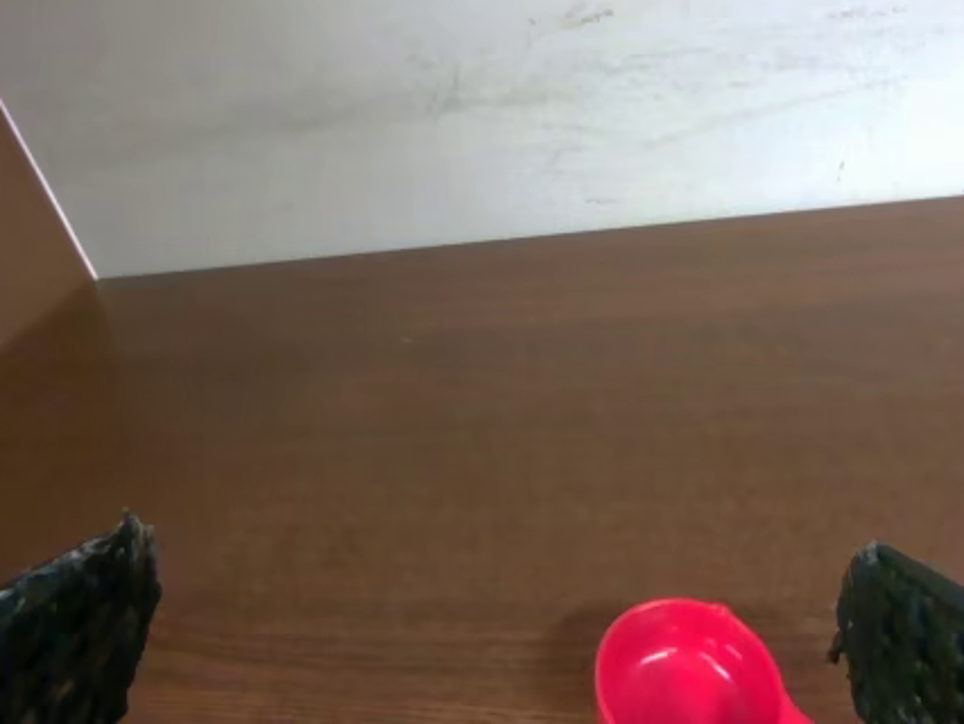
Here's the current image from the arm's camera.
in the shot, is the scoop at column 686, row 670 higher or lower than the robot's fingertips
Lower
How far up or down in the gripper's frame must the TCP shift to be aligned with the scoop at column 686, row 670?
Down: 6.1 inches
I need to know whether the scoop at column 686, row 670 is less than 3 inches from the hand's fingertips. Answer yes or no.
No
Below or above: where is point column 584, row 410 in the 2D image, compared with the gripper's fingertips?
Above
